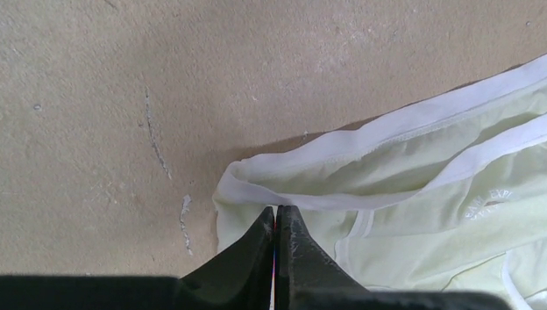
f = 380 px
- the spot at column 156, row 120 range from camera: 13.7 cm
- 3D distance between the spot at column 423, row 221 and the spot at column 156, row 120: 14.0 cm
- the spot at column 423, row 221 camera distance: 19.2 cm
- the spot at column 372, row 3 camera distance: 13.9 cm
